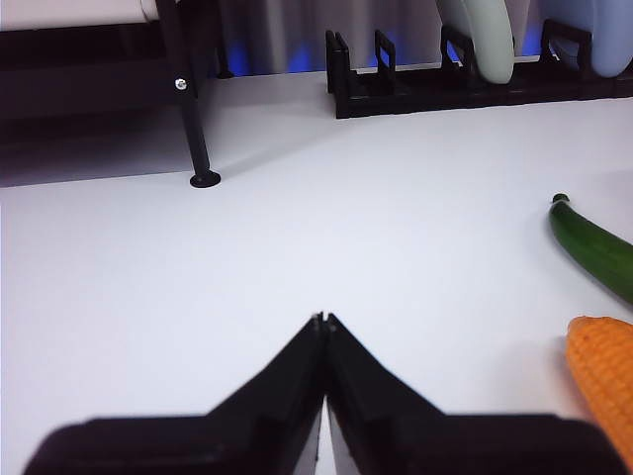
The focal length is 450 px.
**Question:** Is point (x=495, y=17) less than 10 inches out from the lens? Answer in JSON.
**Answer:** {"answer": false}

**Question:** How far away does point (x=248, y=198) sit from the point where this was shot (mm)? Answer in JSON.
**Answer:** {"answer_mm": 404}

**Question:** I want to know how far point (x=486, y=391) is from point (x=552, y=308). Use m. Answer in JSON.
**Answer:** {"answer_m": 0.081}

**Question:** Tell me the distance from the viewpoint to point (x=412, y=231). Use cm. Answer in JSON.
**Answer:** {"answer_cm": 35.1}

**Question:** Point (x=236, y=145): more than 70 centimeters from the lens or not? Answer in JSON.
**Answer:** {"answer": false}

